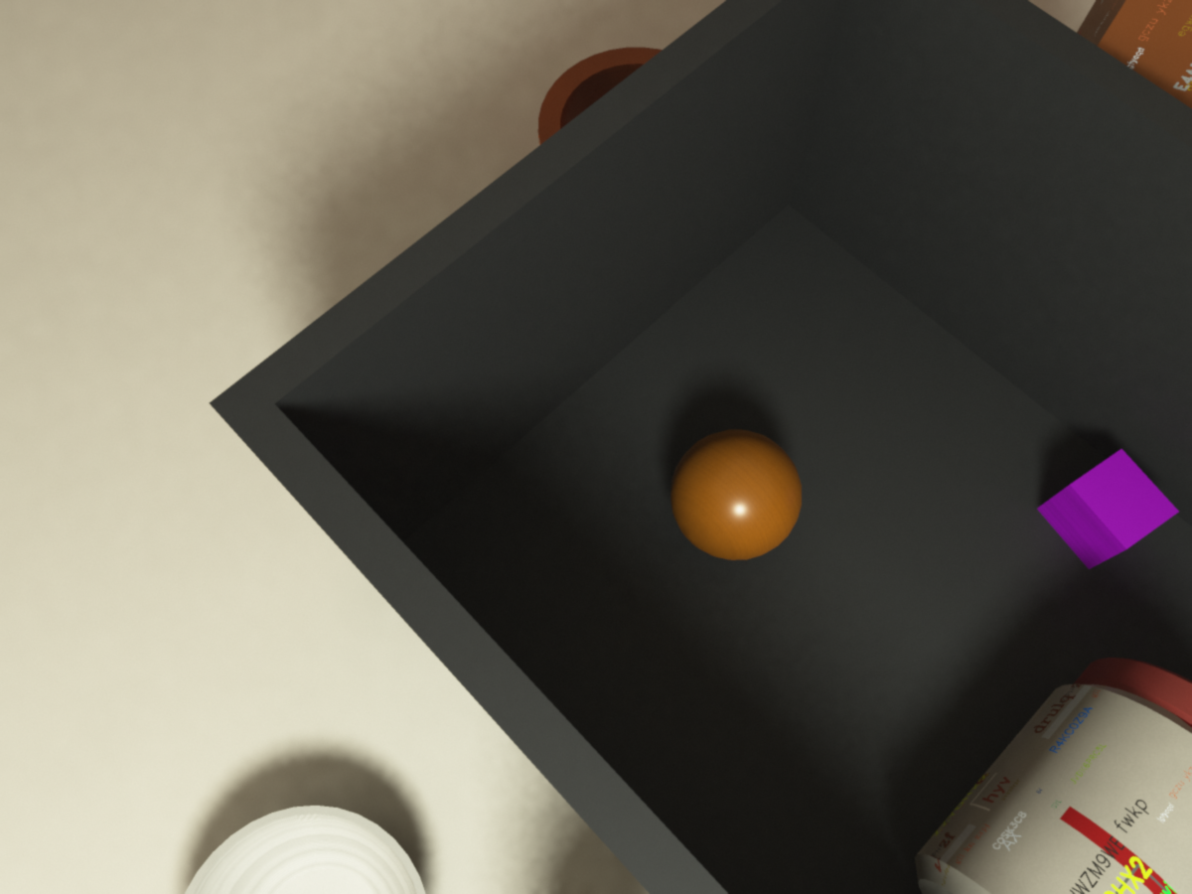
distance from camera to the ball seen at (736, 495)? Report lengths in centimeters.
I'd estimate 39.0 centimetres.
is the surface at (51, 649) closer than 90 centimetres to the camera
yes
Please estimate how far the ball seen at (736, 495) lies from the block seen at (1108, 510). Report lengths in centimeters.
Around 16.2 centimetres.
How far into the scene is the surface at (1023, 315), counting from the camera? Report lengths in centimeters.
About 42.9 centimetres from the camera.
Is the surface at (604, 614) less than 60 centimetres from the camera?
yes
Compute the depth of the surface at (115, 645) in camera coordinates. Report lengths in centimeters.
Approximately 42.8 centimetres.
